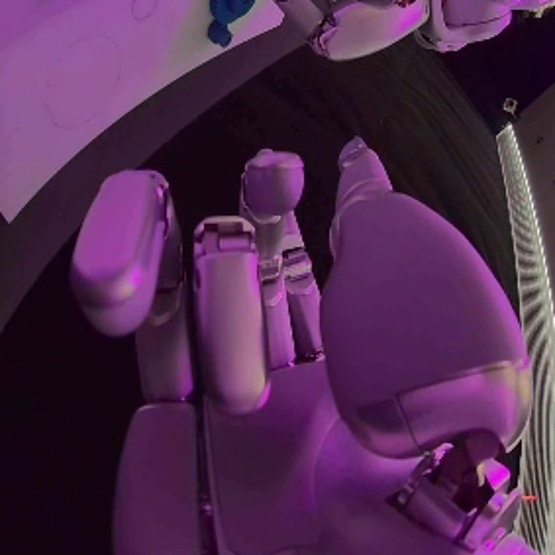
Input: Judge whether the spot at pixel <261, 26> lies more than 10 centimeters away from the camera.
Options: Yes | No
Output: Yes
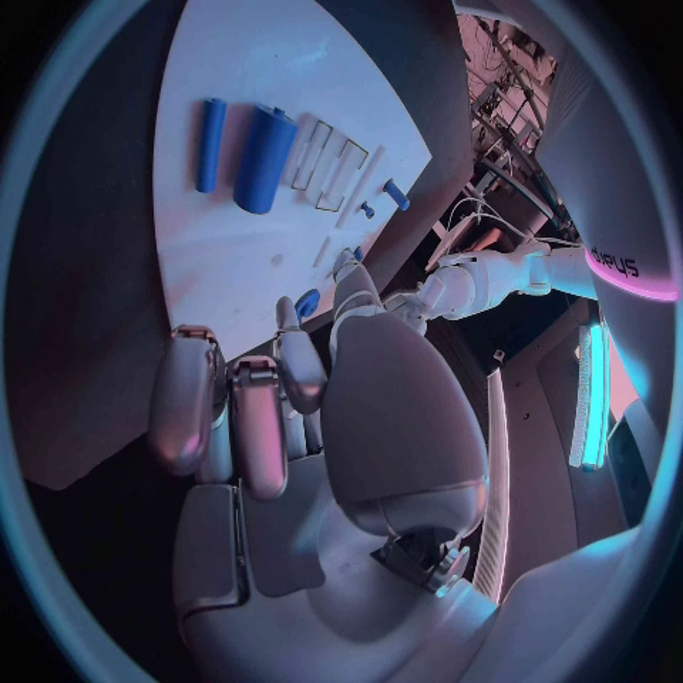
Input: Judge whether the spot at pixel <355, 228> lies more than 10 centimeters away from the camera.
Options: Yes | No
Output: Yes
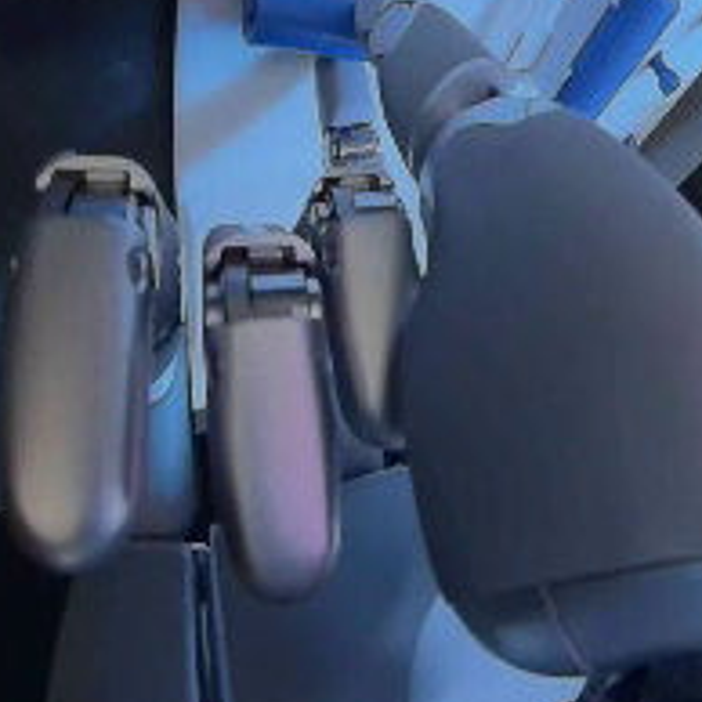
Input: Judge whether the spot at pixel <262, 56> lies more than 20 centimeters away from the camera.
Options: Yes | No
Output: No
